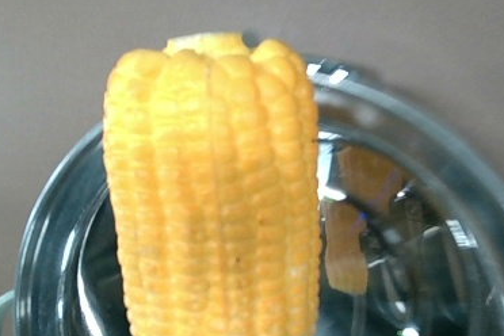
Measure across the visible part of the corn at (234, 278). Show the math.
True size ≈ 4.6 cm
Edge pixels: (124, 281), (319, 276)
Apparent size = √((319 − 124)² + (281 − 276)²) = 195 px
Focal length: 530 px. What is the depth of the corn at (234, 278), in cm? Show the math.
Distance = focal length × true size / apparent size = 530 × 4.6 / 195 = 12.5 cm
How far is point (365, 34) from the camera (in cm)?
31.1
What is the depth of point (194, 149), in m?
0.106
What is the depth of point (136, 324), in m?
0.125
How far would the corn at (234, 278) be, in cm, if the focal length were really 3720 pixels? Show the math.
Distance = focal length × true size / apparent size = 3720 × 4.6 / 195 = 87.8 cm
